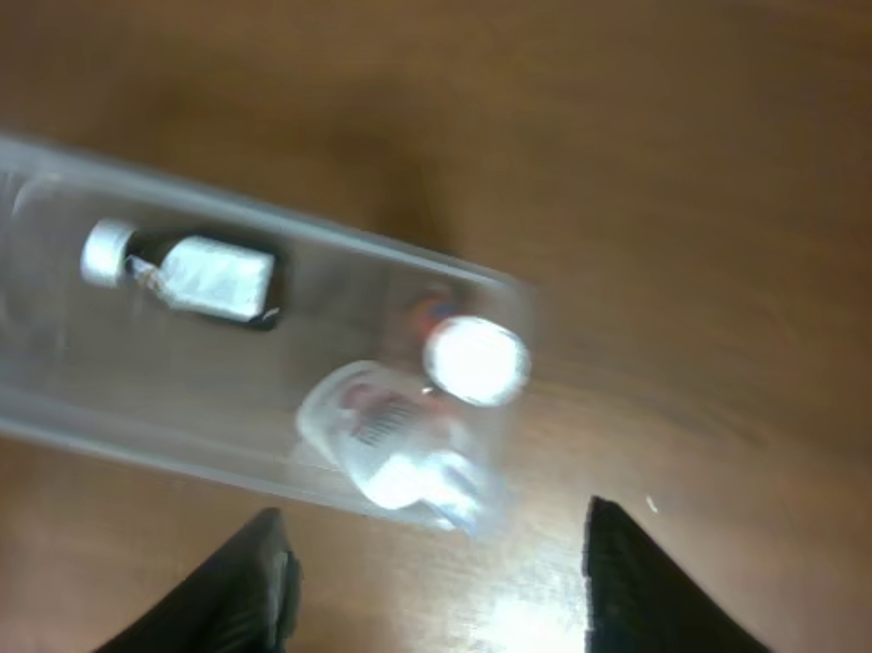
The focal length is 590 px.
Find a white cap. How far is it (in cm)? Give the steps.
Location: (477, 353)
Opposite edges: (458, 397), (494, 324)
Size in the image = √((494 - 458)² + (397 - 324)²) = 81 px
Real size ≈ 3.4 cm
Depth = focal length · real size / size in the image = 590 · 3.4 / 81 = 24.8 cm
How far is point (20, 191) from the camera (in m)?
0.357
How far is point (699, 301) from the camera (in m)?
0.389
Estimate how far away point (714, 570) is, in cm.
7.1
